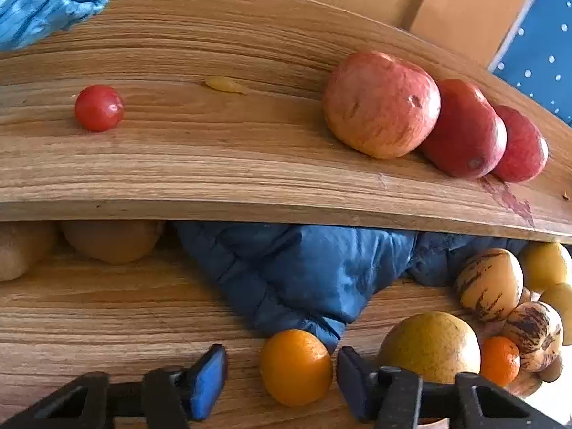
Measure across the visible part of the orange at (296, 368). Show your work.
True span ≈ 3.4 cm
Edge pixels: (290, 329), (302, 405)
Span in pixels = √((302 - 290)² + (405 - 329)²) = 77 px
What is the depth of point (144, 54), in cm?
16.1
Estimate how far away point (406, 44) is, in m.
0.192
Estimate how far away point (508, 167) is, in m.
0.228
